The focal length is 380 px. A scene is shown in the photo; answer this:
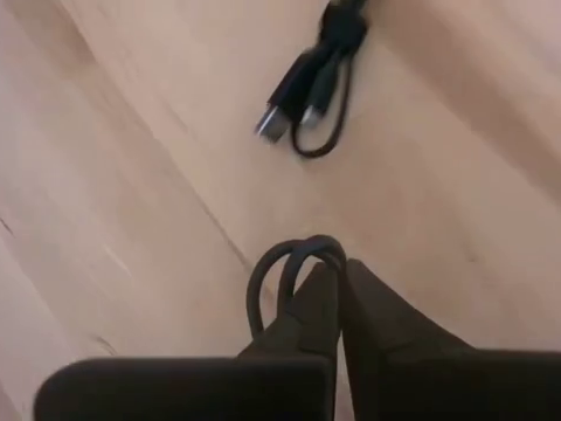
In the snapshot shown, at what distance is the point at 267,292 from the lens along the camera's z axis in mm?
175

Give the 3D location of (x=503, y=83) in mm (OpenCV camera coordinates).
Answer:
(101, -58, 166)

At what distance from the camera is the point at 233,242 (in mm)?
178

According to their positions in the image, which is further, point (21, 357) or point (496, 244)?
point (21, 357)

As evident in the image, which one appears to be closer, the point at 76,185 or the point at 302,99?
the point at 302,99

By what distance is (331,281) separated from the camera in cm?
8.9

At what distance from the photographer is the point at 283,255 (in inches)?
6.76

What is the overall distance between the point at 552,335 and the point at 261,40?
0.19m

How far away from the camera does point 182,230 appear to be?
0.598ft

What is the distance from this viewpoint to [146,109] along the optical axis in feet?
0.62

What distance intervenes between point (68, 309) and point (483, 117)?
21.6 centimetres

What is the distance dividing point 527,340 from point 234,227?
14.0 cm

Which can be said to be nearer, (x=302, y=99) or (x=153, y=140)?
(x=302, y=99)

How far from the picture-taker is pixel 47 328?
18.9 centimetres

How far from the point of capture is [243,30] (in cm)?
18.4

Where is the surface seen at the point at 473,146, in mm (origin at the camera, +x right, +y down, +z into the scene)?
(87, -29, 166)

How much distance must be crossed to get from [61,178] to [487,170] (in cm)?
20.3

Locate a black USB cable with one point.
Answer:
(293,268)
